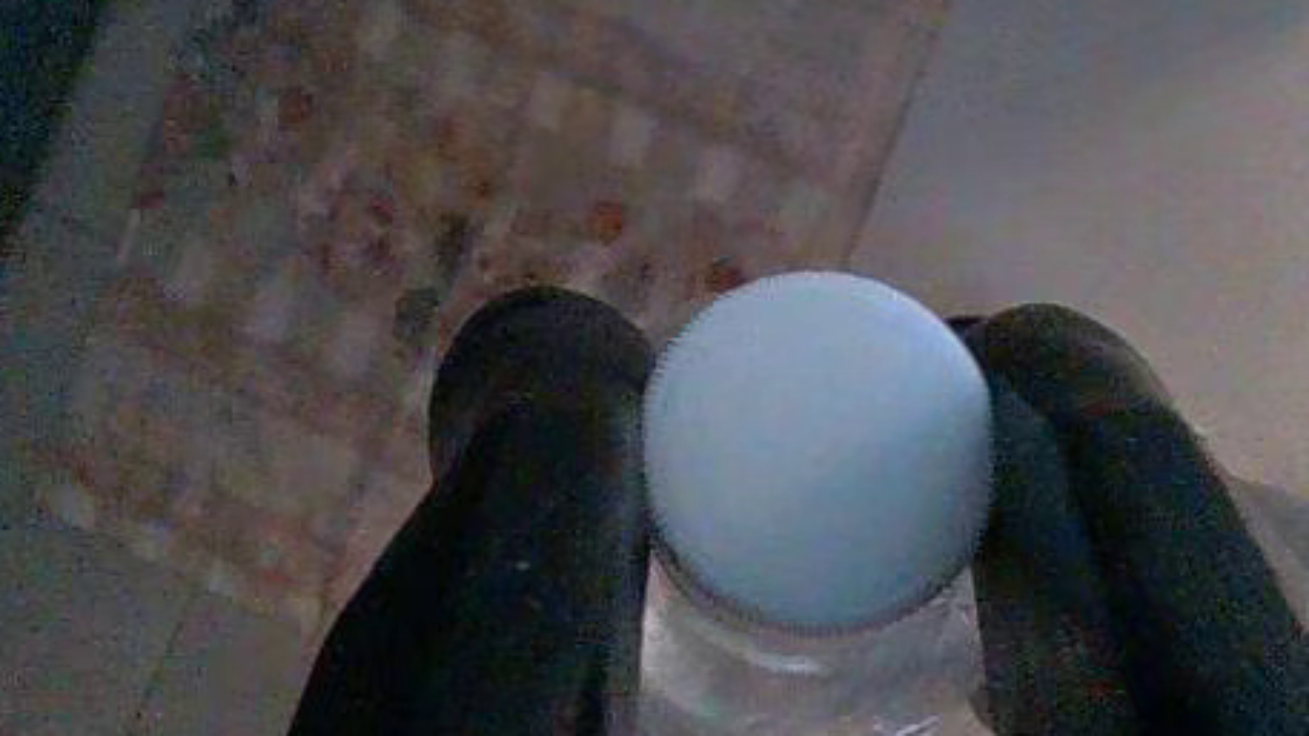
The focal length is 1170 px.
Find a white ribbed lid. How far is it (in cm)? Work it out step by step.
Position in the image: (817, 416)
Endpoints: (817, 273), (817, 628)
Span in the image = 628 - 273 = 355 px
True span: about 2.6 cm
Distance from the camera = focal length * true span / span in the image = 1170 * 2.6 / 355 = 8.6 cm
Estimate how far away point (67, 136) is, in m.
0.708
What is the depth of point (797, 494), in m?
0.085
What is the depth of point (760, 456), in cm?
8.5
